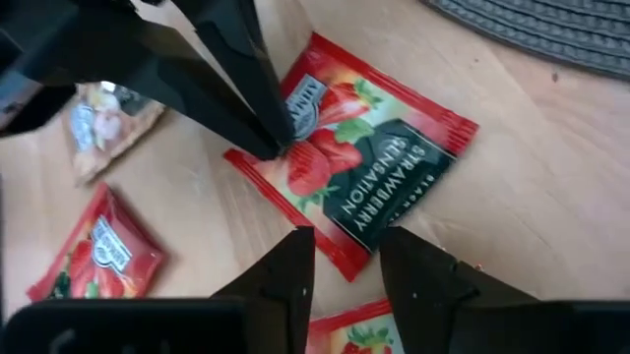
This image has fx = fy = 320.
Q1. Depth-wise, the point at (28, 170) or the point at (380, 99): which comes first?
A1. the point at (380, 99)

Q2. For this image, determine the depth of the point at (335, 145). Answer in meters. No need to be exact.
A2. approximately 0.12 m

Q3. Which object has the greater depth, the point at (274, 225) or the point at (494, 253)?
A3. the point at (274, 225)

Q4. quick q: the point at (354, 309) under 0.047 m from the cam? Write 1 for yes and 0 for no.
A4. 0

